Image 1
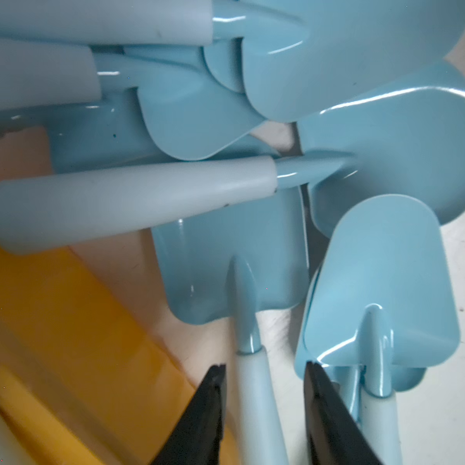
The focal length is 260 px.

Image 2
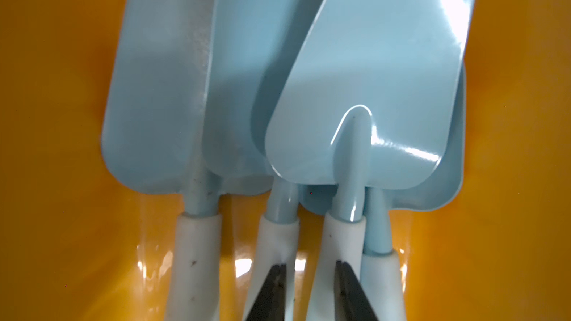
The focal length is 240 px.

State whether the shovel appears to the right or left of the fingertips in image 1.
right

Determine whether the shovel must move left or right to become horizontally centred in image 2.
right

